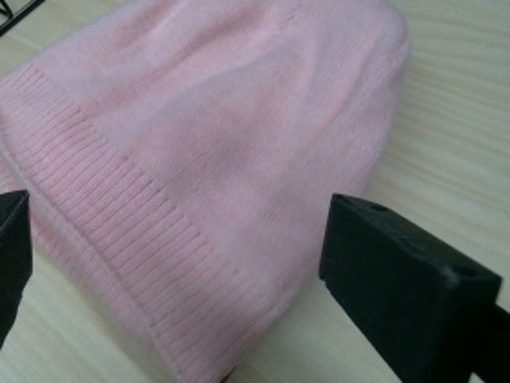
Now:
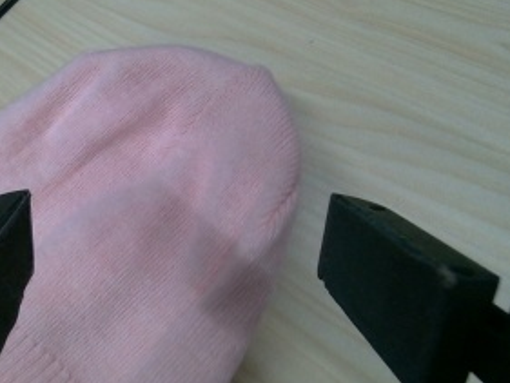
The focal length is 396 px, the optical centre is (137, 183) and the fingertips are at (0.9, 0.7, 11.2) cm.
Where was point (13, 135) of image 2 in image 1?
[124, 29]
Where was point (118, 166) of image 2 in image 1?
[221, 57]
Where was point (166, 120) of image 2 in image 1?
[266, 19]
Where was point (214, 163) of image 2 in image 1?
[312, 52]
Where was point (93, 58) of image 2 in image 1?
out of view
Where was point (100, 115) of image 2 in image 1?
[207, 11]
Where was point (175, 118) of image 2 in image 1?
[274, 16]
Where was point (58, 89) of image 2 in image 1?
out of view
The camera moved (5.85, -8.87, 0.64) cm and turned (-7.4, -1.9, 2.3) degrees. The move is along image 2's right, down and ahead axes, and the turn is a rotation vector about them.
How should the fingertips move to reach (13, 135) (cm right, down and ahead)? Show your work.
Same point in image 1: (124, 29)
Lens distortion: small
Corrected for the turn = (124, 29) rotated by (7.4, 1.9, -2.3) degrees = (129, -33)
Disparity in y = -33 − 135 = -168 px
Pixels from centre = -33 − 183 = -216 px
Depth = (focal length × move down − pixels from centre × move ahead) / disparity = (396 × (-8.87) − (-216) × 0.64) / (-168) = (-3512.52 − (-138.24)) / (-168) = -3374.28 / (-168) = 20.1 cm
Right of the camera = (x − centre x) × depth / focal length = (13 − 137) × 20.1 / 396 = -6.3 cm
Down from the camera = (y − centre y) × depth / focal length = (135 − 183) × 20.1 / 396 = -2.4 cm
From the fingertips = (right, down, depth) − fingertips = (-6.3, -2.4, 20.1) − (0.9, 0.7, 11.2) = (-7.2, -3.1, 8.9) cm
Between the fingers? no
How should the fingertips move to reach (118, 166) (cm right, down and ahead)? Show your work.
Same point in image 1: (221, 57)
Lens distortion: small
Corrected for the turn = (221, 57) rotated by (7.4, 1.9, -2.3) degrees = (233, -7)
Disparity in y = -7 − 166 = -173 px
Pixels from centre = -7 − 183 = -190 px
Depth = (focal length × move down − pixels from centre × move ahead) / disparity = (396 × (-8.87) − (-190) × 0.64) / (-173) = (-3512.52 − (-121.6)) / (-173) = -3390.92 / (-173) = 19.6 cm
Right of the camera = (x − centre x) × depth / focal length = (118 − 137) × 19.6 / 396 = -0.9 cm
Down from the camera = (y − centre y) × depth / focal length = (166 − 183) × 19.6 / 396 = -0.8 cm
From the fingertips = (right, down, depth) − fingertips = (-0.9, -0.8, 19.6) − (0.9, 0.7, 11.2) = (-1.8, -1.5, 8.4) cm
Between the fingers? no
